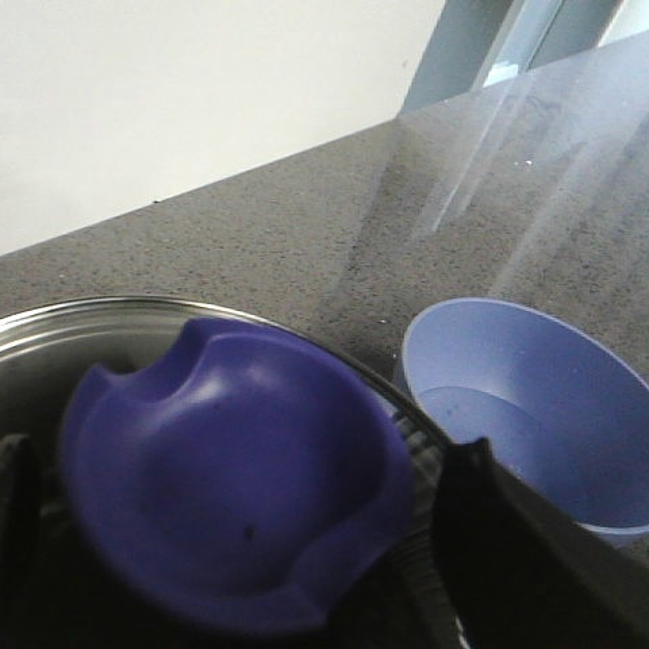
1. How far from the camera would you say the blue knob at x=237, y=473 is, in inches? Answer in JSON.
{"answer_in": 5}
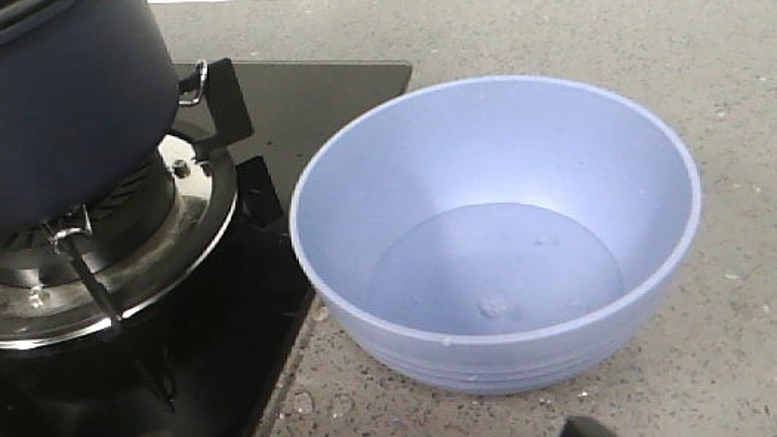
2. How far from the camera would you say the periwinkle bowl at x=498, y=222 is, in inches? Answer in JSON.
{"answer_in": 13}
